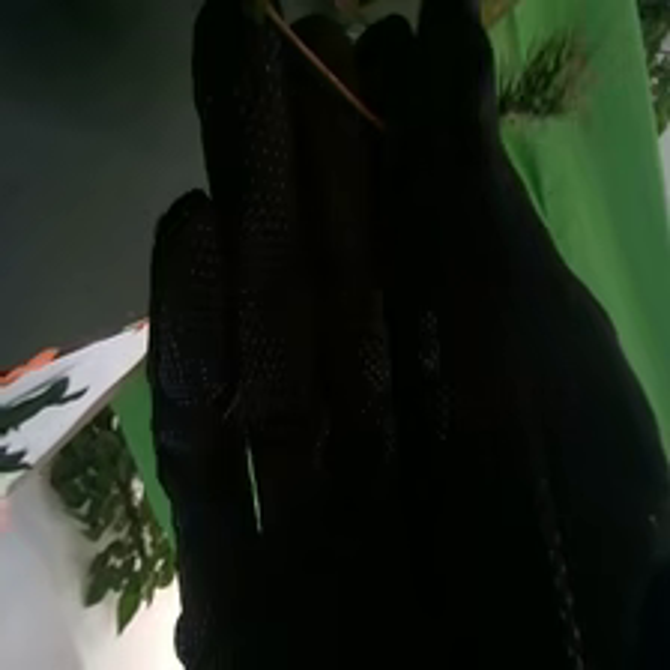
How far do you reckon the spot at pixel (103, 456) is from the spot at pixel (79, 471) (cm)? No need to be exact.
17 centimetres

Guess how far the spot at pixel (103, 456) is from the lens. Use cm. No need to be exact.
277 centimetres

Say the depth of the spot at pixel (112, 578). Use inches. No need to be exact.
106 inches

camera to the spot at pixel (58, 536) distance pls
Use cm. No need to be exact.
250 centimetres

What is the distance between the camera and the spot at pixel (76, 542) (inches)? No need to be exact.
101 inches

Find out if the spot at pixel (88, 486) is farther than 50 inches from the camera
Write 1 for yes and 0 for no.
1

